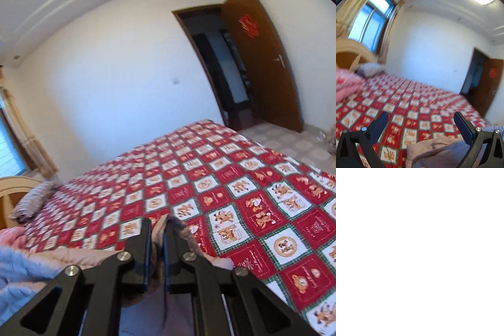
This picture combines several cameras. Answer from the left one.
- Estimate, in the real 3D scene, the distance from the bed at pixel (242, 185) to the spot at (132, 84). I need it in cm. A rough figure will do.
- About 202 cm apart.
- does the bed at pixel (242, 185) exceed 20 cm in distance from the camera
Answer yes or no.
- Yes.
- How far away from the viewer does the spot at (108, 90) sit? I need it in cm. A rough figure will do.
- Roughly 197 cm from the viewpoint.
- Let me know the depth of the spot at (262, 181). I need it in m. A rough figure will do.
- Its depth is about 0.47 m.
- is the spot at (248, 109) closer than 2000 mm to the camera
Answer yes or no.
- No.
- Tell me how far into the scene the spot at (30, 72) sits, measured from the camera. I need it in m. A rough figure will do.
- About 1.55 m.
